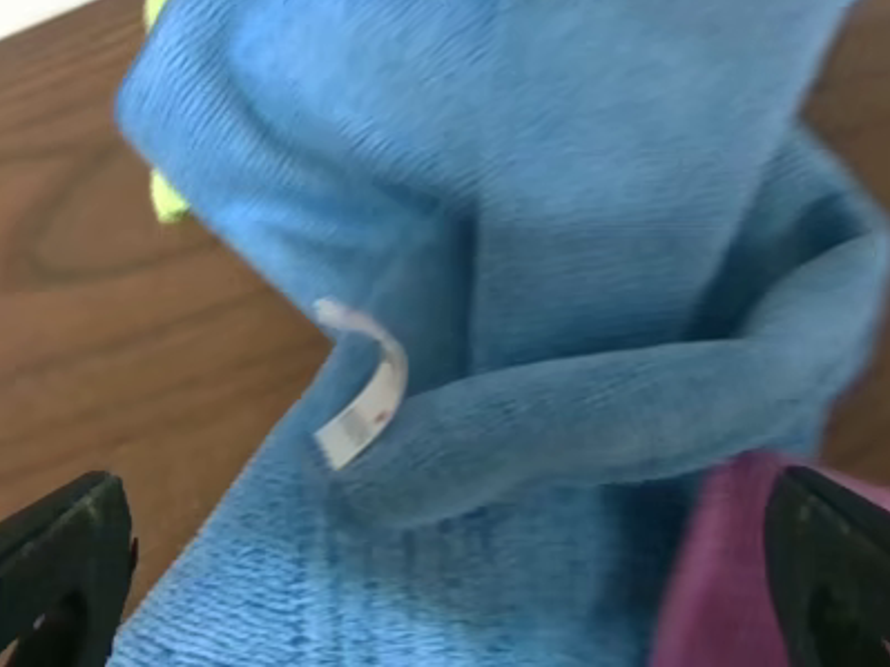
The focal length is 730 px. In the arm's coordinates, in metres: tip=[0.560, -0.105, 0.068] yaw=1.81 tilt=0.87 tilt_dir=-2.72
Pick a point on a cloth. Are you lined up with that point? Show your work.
Cloth: pixel (456, 7)
Going straight down, the gripper lands at: (481, 545)
Error right in the picture ≈ -0.002 m
Error up in the picture ≈ 0.111 m
Picture right, in the arm's axes = (cos(yaw), sin(yaw)) = (cos(1.81), sin(1.81)) = (-0.237, 0.972)
Picture up, in the arm's axes = (-sin(yaw), cos(yaw)) = (-0.972, -0.237)
Move = error right × picture right + error up × picture up = -0.002 × (-0.237, 0.972) + 0.111 × (-0.972, -0.237) = (-0.107, -0.028) m
Target = tip + move = (0.560, -0.105) + (-0.107, -0.028) = (0.453, -0.133) m
Length of the move = √((-0.107)² + (-0.028)²) = 0.111 m
Lined up (within 0.02 m)? 0.111 ≥ 0.02, so no
